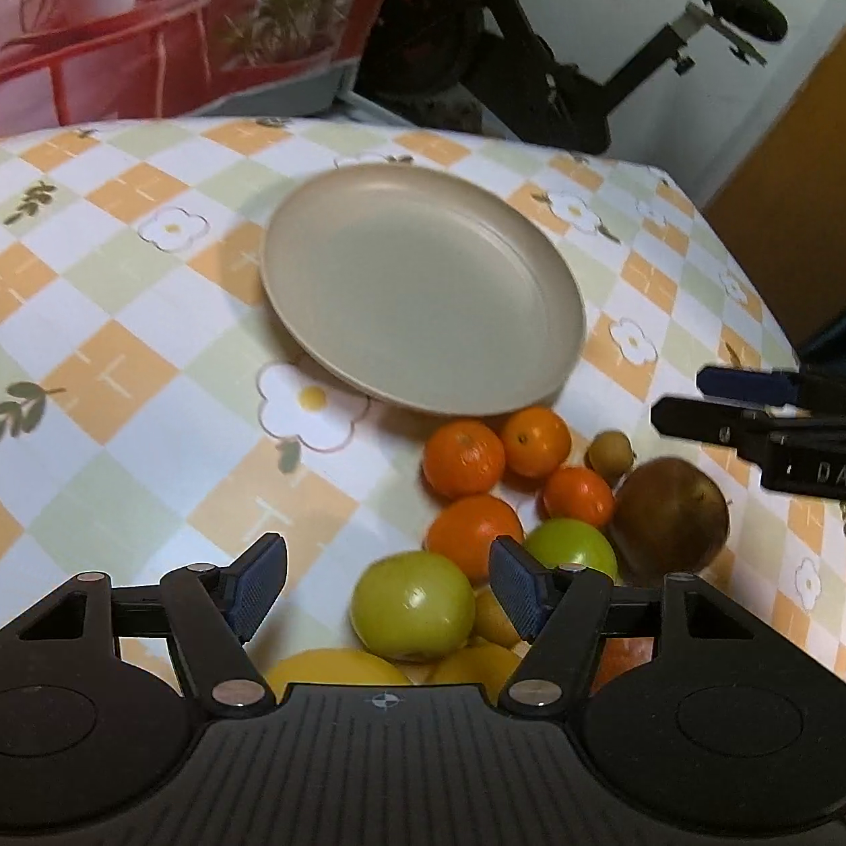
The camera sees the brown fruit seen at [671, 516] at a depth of 21 centimetres.
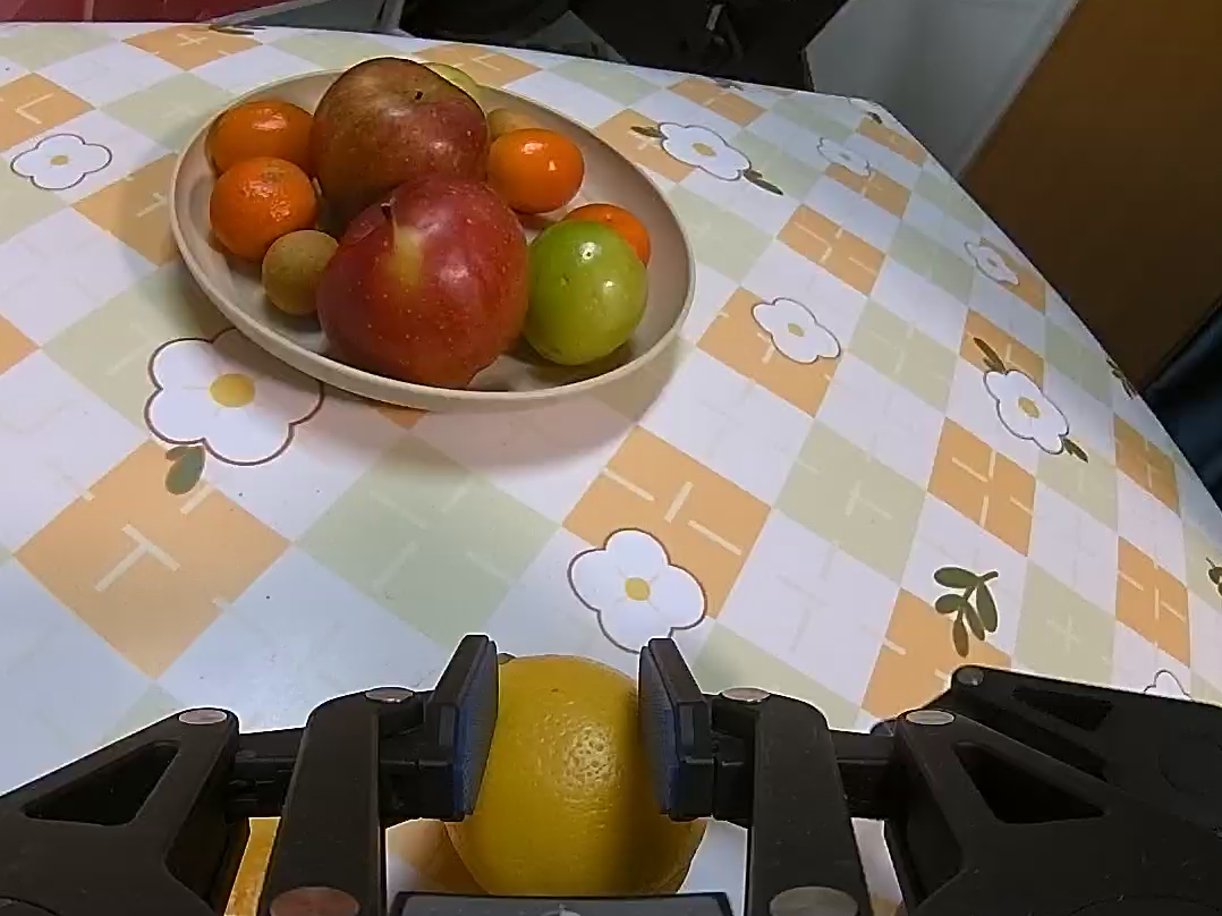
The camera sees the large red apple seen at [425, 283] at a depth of 22 centimetres.
